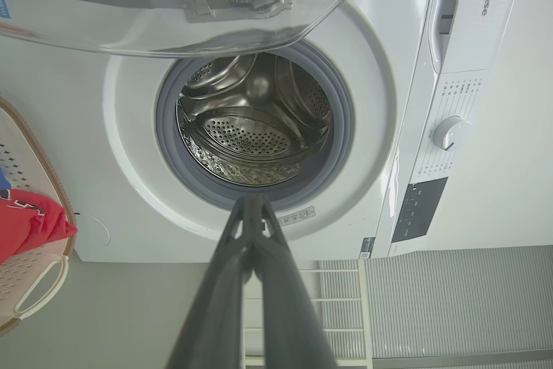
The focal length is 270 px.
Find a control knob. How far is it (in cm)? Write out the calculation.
Position in the image: (449, 133)
Opposite edges: (442, 148), (461, 118)
Size in the image = sqrt((461 - 442)**2 + (148 - 118)**2) = 36 px
Real size ~ 5.6 cm
Distance = focal length * real size / size in the image = 270 * 5.6 / 36 = 42.0 cm
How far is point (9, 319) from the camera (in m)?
0.356
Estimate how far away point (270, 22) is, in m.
0.376
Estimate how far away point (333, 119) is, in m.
0.454
